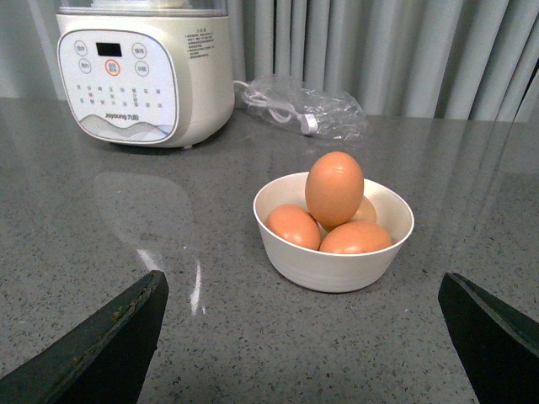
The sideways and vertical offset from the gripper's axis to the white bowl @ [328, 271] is 30 mm right and 75 mm down.
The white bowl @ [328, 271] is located 121 mm from the end effector's fingertips.
